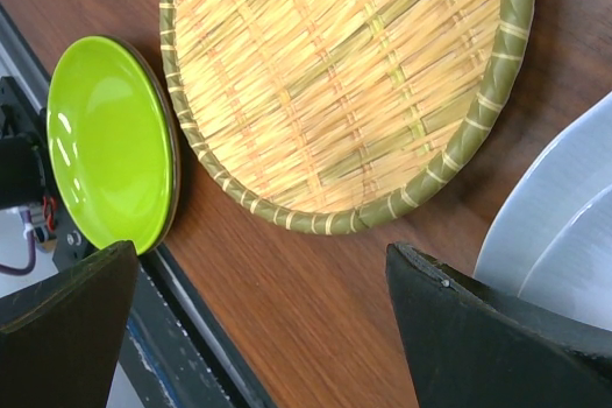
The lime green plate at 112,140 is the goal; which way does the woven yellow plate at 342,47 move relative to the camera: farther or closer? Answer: farther
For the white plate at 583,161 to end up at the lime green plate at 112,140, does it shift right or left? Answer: left
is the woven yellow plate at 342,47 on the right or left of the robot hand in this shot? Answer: right
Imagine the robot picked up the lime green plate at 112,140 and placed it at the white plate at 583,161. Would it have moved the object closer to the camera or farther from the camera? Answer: closer
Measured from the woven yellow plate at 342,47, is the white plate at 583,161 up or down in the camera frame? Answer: down
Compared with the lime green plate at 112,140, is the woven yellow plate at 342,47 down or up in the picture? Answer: up
